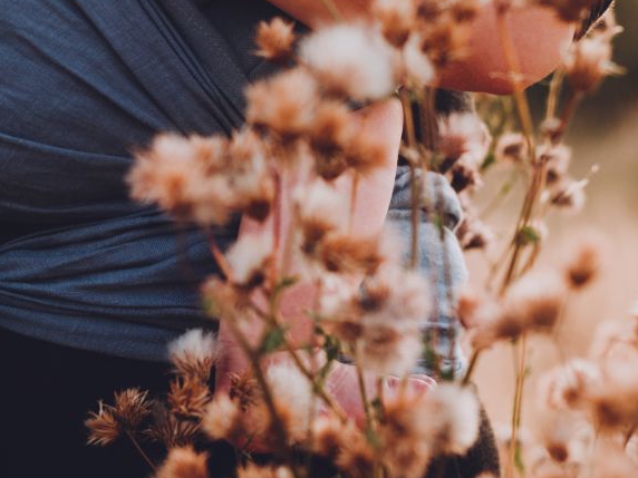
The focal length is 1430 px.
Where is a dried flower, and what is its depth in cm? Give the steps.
Location: (184, 178)
Edge pixels: (135, 156), (231, 200)
Span in the image = sqrt((231 - 135)**2 + (200 - 156)**2) = 106 px
Physical span ~ 2.8 cm
Depth = focal length * physical span / span in the image = 1430 * 2.8 / 106 = 37.8 cm
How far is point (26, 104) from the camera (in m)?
0.555
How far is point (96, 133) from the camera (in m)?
0.561
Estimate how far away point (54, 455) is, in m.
0.585
